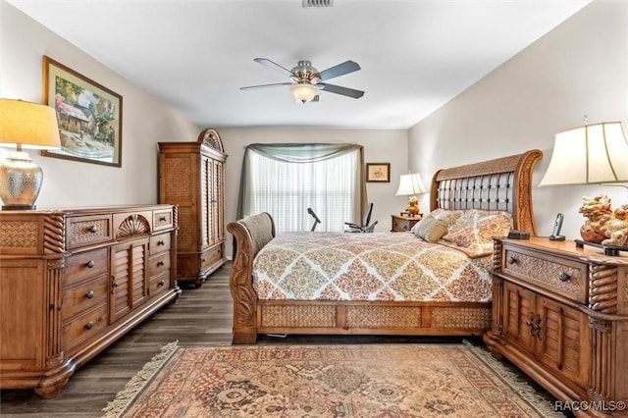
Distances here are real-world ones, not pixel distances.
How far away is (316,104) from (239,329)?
307 centimetres

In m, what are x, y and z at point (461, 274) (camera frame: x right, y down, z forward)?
(1.16, 0.51, 2.43)

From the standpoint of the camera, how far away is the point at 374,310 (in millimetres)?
2475

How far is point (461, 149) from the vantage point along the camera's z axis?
3.82 m

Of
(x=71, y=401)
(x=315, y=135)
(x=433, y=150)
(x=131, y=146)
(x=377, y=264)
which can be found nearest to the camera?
(x=71, y=401)

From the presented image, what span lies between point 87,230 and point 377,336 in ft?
7.57

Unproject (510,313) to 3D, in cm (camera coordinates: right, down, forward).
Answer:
(133, 71, 210)

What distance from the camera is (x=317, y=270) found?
245 cm

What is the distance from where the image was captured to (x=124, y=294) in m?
2.54

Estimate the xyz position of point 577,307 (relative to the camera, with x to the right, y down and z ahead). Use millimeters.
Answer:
(1296, 485, 1525)

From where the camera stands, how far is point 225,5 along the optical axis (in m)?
2.09

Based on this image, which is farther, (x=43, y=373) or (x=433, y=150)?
(x=433, y=150)

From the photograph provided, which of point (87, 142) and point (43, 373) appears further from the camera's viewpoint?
point (87, 142)

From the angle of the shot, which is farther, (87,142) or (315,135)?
(315,135)

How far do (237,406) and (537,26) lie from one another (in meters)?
3.28

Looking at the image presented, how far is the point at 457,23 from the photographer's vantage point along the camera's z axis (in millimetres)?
2271

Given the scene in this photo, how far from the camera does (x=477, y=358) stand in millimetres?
2217

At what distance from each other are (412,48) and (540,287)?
209 cm

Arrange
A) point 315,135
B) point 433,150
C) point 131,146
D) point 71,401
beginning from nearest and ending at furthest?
point 71,401 < point 131,146 < point 433,150 < point 315,135

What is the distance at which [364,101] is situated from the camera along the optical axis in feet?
13.7

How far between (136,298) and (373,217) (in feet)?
13.9

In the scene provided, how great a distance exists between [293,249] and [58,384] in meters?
1.66

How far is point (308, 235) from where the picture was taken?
10.9 ft
